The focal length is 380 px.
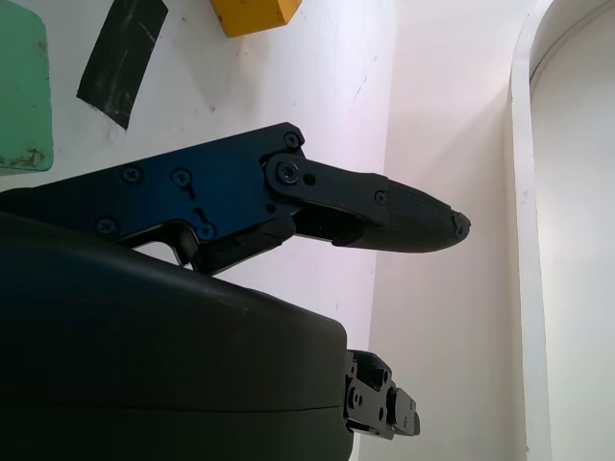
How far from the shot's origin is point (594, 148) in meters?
0.538

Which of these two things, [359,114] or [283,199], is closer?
[283,199]

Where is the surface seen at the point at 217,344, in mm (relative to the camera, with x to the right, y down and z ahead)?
(-16, 19, 63)

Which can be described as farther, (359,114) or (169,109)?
(359,114)

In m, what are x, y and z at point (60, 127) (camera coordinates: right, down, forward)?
(-0.113, -0.046, 0.166)

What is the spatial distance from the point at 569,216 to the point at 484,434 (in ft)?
1.029

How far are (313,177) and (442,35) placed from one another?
2.268 ft

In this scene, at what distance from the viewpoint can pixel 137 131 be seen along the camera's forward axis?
0.203 meters

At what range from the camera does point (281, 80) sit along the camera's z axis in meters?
0.341

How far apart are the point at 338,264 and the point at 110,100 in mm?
293

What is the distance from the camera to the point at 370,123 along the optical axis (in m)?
0.556

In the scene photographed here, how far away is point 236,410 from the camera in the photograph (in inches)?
2.55

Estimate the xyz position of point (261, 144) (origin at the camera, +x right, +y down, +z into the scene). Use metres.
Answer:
(-0.013, -0.021, 0.091)

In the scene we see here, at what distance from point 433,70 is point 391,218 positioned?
626 millimetres

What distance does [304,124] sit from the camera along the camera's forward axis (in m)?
0.379

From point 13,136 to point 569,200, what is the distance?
2.002ft

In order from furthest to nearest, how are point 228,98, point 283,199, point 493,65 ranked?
point 493,65 → point 228,98 → point 283,199

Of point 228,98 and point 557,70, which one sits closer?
point 228,98

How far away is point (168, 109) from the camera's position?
0.224 meters

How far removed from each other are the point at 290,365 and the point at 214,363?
0.018 metres

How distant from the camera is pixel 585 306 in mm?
476

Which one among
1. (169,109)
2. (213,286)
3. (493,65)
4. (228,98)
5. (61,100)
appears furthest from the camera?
(493,65)

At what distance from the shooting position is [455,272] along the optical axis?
497 mm
